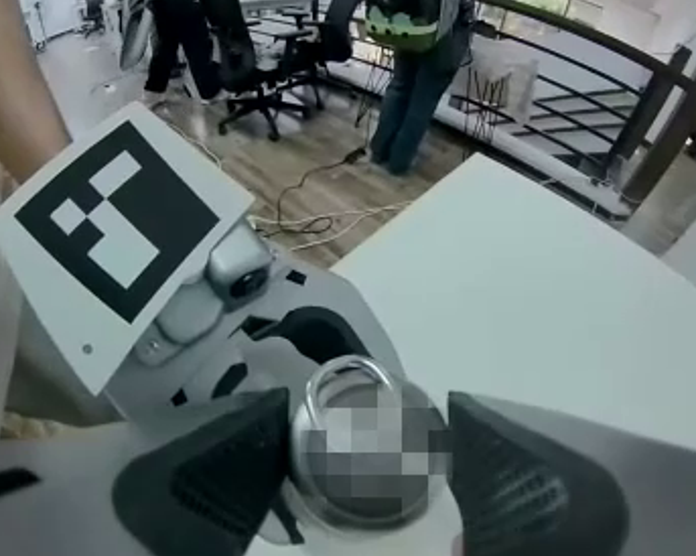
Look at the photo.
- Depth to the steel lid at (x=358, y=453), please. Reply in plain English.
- Looking through the camera, the steel lid at (x=358, y=453) is about 8.5 cm away.
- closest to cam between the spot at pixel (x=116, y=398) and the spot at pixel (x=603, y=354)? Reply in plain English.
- Looking at the spot at pixel (x=116, y=398) and the spot at pixel (x=603, y=354), the camera sits closer to the spot at pixel (x=116, y=398).
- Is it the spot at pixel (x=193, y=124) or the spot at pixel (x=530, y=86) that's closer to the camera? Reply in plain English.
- For the spot at pixel (x=193, y=124) versus the spot at pixel (x=530, y=86), closer to the camera is the spot at pixel (x=530, y=86).
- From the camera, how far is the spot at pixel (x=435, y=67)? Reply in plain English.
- The camera is separated from the spot at pixel (x=435, y=67) by 127.9 cm.
